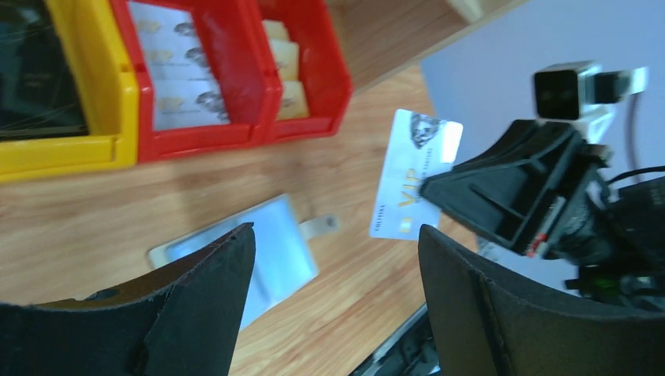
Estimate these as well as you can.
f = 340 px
my fingertips and the yellow bin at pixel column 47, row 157: how far apart?
1. 20.6cm 2. 37.6cm
1
Tell me the gap between the fingertips and the credit card at pixel column 423, row 142.
1. 10.7cm 2. 5.0cm
1
